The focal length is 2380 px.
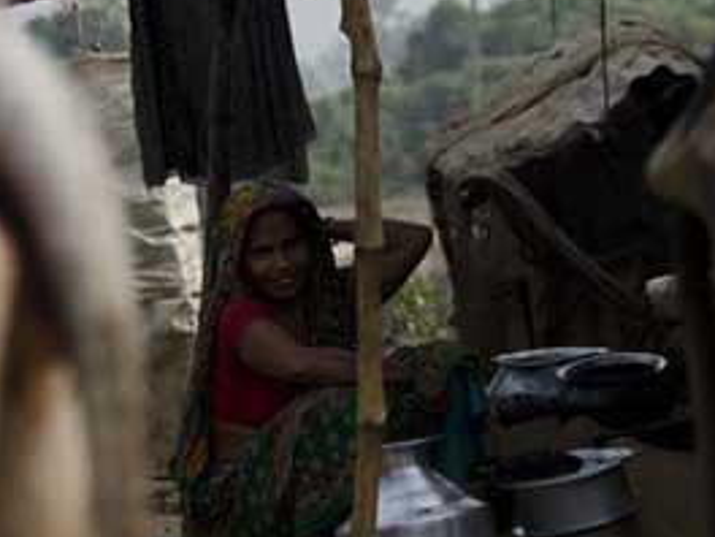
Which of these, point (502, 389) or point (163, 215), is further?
point (163, 215)

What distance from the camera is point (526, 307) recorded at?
8.25 meters

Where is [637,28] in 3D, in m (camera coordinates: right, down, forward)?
(1.09, -0.93, 9.28)

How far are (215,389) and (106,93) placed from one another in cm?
468

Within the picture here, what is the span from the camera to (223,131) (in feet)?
27.5

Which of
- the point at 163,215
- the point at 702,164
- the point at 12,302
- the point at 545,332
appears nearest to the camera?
the point at 12,302

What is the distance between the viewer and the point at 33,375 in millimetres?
1876

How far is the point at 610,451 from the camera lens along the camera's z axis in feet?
21.8

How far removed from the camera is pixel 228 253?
6731mm

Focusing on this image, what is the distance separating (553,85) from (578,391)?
7.43ft

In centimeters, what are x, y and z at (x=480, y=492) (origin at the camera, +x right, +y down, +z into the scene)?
(35, 63, 674)

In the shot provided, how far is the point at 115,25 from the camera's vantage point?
15.0 meters

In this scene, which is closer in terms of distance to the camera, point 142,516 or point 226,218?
point 142,516

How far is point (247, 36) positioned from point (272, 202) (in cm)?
219

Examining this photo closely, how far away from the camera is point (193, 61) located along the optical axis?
8.74 meters

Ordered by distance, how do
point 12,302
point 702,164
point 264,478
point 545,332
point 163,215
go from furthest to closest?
point 163,215
point 545,332
point 264,478
point 702,164
point 12,302

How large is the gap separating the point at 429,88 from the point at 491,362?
1675 inches

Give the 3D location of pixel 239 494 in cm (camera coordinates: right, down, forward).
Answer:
(-33, 63, 664)

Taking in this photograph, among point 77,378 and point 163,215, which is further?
point 163,215

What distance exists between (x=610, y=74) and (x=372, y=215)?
3256mm

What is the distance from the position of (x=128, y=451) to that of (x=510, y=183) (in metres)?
6.00

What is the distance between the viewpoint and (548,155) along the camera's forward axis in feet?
26.4

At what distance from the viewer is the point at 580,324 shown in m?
8.06
